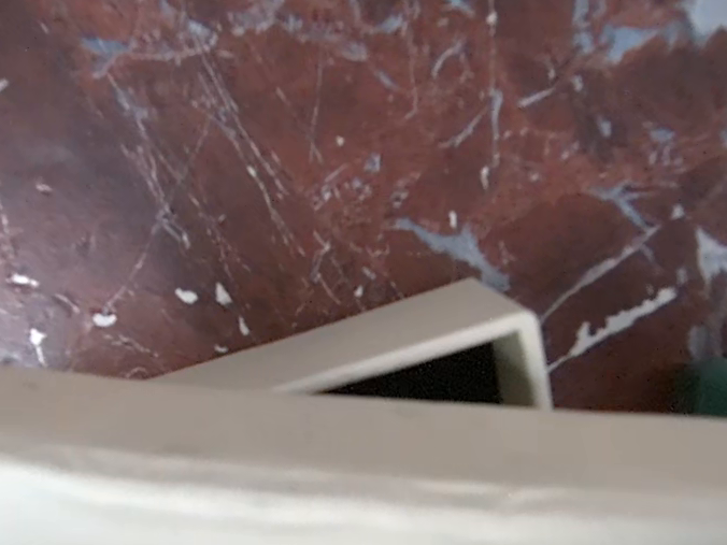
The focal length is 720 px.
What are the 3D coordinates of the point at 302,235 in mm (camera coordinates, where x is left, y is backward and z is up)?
(11, -125, 5)

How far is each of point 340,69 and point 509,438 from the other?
0.229 feet

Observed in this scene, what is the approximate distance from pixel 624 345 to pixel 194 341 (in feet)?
0.250

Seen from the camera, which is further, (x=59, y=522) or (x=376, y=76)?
(x=376, y=76)

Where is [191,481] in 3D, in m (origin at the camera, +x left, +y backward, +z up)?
(0.016, -0.065, -0.018)

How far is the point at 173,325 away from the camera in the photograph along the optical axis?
0.124 metres

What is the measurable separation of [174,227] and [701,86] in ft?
0.293

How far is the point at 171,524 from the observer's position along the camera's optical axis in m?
0.064

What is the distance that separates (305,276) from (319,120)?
2.4cm

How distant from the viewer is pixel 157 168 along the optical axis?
0.397 feet

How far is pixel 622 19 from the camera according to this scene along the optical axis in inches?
4.98

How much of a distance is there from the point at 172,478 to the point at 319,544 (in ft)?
0.049

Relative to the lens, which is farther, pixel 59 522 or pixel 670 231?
pixel 670 231

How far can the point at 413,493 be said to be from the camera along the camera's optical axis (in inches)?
2.52

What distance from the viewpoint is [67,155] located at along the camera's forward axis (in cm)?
11.9

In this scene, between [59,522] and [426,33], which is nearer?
[59,522]

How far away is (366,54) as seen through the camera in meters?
0.123

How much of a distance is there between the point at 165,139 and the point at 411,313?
0.048 metres

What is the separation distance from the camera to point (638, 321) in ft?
0.435

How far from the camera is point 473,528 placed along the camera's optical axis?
63 mm

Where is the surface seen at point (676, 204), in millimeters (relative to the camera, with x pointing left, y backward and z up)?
(-53, -131, 10)
